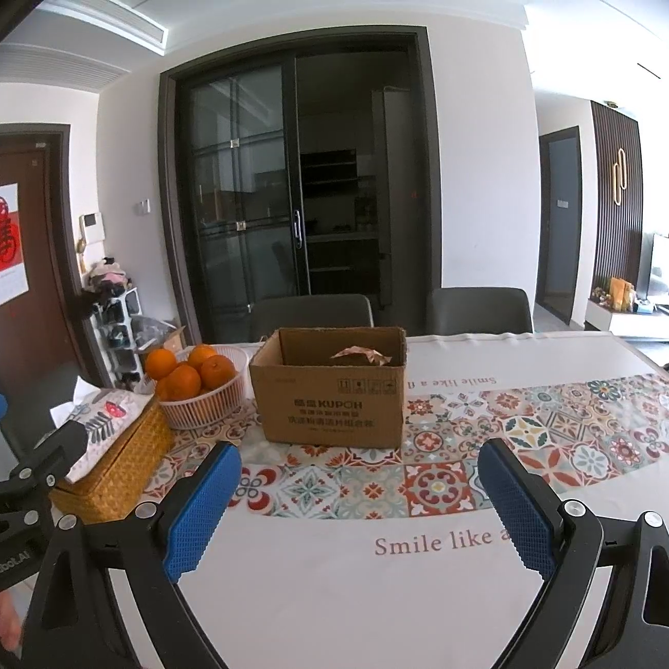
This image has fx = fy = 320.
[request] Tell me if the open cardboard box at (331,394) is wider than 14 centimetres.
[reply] yes
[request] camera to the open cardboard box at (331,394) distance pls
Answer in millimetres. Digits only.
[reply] 454
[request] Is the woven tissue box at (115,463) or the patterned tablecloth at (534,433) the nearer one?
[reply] woven tissue box
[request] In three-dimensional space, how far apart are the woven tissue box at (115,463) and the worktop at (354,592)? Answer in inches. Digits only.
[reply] 14.6
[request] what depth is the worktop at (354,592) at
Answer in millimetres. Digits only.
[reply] 279
